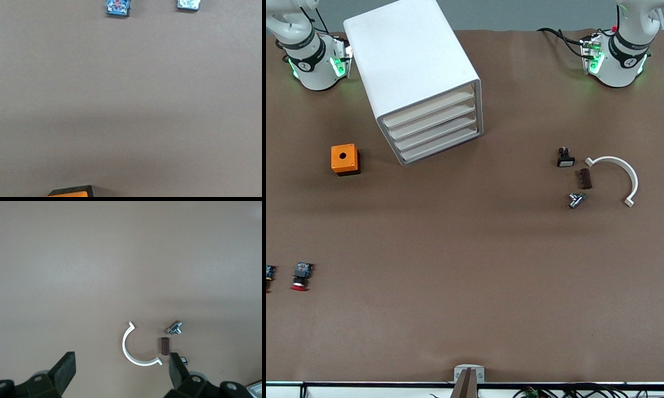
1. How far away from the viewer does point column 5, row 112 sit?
approximately 65.6 centimetres
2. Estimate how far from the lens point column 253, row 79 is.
approximately 58.5 centimetres
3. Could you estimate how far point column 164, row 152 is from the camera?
approximately 62.3 centimetres
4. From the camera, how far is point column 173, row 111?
approximately 61.2 centimetres
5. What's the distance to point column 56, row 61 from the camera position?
approximately 63.3 centimetres
